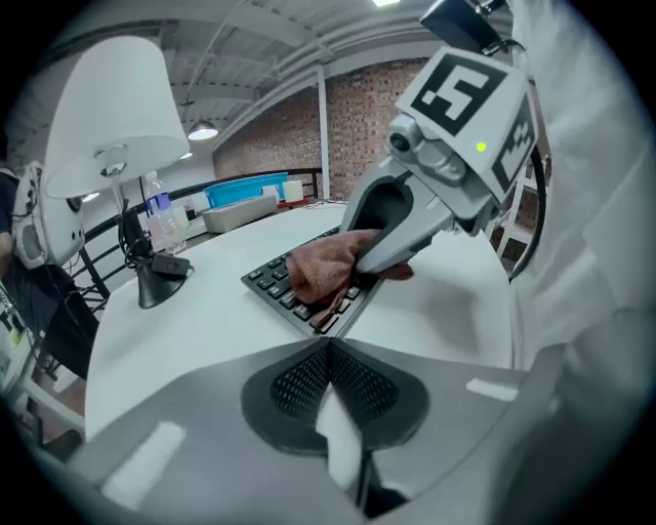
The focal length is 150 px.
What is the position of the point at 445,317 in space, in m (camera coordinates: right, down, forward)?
(0.113, 0.054, 0.123)

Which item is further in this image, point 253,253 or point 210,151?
point 210,151

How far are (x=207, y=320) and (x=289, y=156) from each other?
3147 millimetres

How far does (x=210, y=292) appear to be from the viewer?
17.4cm

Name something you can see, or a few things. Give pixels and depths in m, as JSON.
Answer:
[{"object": "cloth", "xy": [319, 269], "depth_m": 0.119}]

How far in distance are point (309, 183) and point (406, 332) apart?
260.9cm

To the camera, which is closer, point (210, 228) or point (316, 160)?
point (210, 228)

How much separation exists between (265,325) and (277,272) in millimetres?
60

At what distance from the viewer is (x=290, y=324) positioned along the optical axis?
13.4cm

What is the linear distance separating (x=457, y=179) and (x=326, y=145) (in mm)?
2513

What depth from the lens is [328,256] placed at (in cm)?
12.8

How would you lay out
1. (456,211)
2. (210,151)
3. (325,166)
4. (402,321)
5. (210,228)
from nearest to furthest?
(456,211)
(402,321)
(210,228)
(325,166)
(210,151)

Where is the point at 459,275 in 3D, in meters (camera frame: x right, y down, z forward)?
(0.180, 0.019, 0.173)

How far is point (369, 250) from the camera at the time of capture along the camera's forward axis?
5.28 inches

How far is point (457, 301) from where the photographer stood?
0.137 m

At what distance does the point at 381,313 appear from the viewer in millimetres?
138

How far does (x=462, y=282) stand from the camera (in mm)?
161

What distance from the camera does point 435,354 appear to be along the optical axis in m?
0.096
